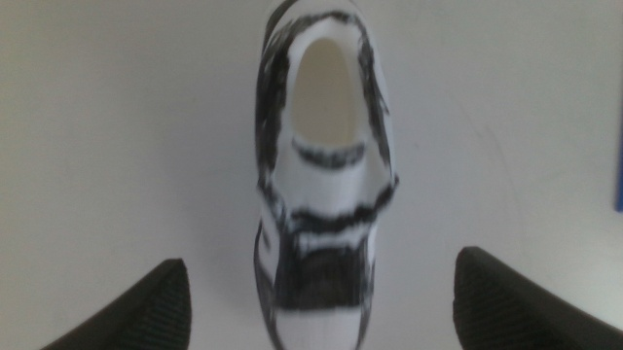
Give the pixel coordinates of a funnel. Not visible
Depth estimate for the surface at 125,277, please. ~221mm
